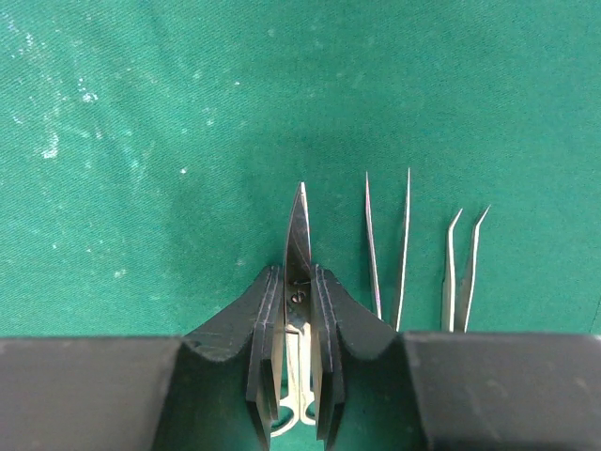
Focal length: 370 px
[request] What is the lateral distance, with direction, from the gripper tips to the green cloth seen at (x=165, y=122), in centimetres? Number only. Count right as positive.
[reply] -4.1
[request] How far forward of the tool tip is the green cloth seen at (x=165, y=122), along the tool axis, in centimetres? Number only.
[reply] 2.3
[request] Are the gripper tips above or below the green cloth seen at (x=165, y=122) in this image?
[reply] below
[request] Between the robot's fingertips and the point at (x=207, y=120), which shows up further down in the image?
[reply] the robot's fingertips
